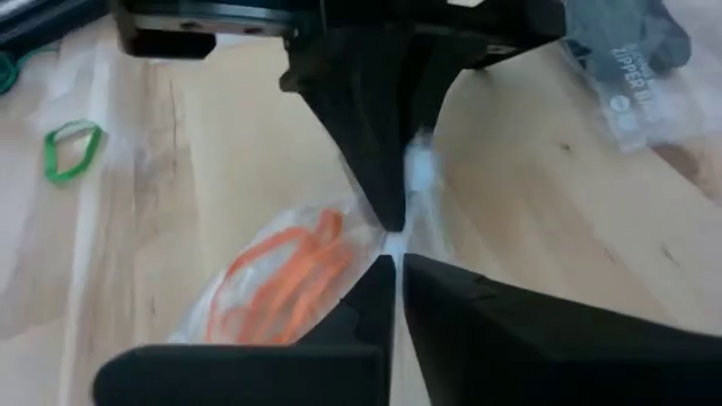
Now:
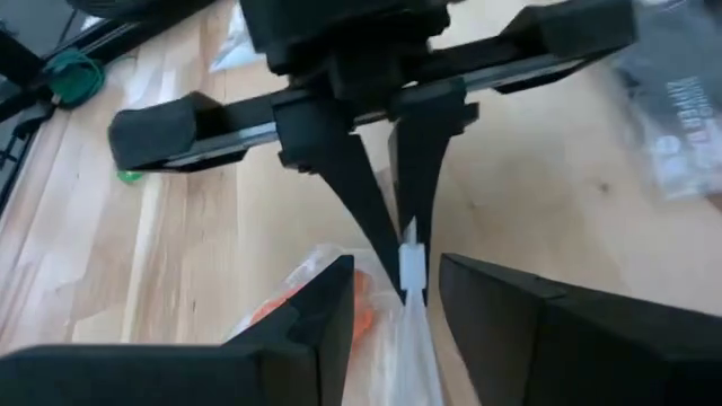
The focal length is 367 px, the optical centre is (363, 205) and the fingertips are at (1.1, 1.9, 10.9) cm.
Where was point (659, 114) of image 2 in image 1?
[609, 77]
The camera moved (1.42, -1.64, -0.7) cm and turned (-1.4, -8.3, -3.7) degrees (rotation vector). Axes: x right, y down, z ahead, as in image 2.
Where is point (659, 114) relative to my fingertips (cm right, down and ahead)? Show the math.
In image 1: (609, 77)
Lens distortion: small
With the camera's turn undone = (609, 77) rotated by (1.4, 8.3, 3.7) degrees = (707, 71)
Disparity in x = 707 − 659 = 48 px
Pixels from centre = 707 − 363 = 344 px
Depth = (focal length × move right − pixels from centre × move ahead) ÷ disparity = (367 × 1.42 − 344 × (-0.7)) ÷ 48 = (521.14 − (-240.8)) ÷ 48 = 761.94 ÷ 48 = 15.9 cm
Right of the camera ≈ 13.0 cm
Down from the camera ≈ -4.0 cm
From the fingertips = (right, down, depth) − fingertips = (13.0, -4.0, 15.9) − (1.1, 1.9, 10.9) = (11.9, -5.9, 5.0) cm
If I closed now, would that point be between the fingertips? no
